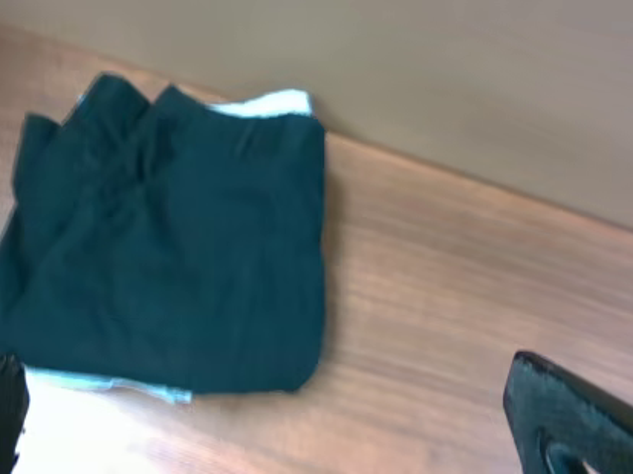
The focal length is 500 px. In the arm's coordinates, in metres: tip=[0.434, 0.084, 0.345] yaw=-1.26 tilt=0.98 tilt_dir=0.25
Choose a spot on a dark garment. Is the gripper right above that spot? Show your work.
Dark garment: pixel (152, 285)
Going straight down, the gripper lands at: (229, 457)
Offset right in the image ≈ -0.068 m
Offset up in the image ≈ 0.118 m
Image right, in the arm's axes = (cos(yaw), sin(yaw)) = (cos(-1.26), sin(-1.26)) = (0.306, -0.952)
Image up, in the arm's axes = (-sin(yaw), cos(yaw)) = (0.952, 0.306)
Move = offset right × image right + offset up × image up = -0.068 × (0.306, -0.952) + 0.118 × (0.952, 0.306) = (0.092, 0.101) m
New position = tip + move = (0.434, 0.084) + (0.092, 0.101) = (0.526, 0.185) m
Length of the move = √(0.092² + 0.101²) = 0.137 m
Lined up (within 0.02 m)? 0.137 ≥ 0.02, so no
